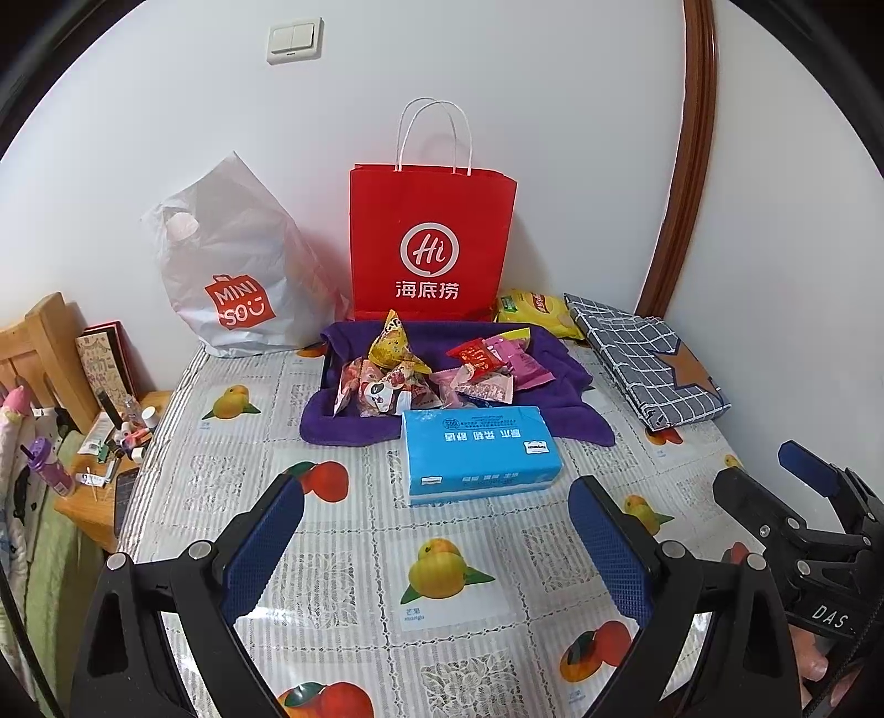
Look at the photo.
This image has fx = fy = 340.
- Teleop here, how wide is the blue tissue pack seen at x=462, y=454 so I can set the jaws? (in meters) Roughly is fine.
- 0.09 m.
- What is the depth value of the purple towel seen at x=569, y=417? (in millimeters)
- 405 mm.
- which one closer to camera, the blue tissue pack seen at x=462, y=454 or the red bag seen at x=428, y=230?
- The blue tissue pack.
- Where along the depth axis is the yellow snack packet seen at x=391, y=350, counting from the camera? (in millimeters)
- 366 mm.
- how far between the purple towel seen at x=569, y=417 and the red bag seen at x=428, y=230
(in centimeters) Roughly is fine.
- 32 cm.
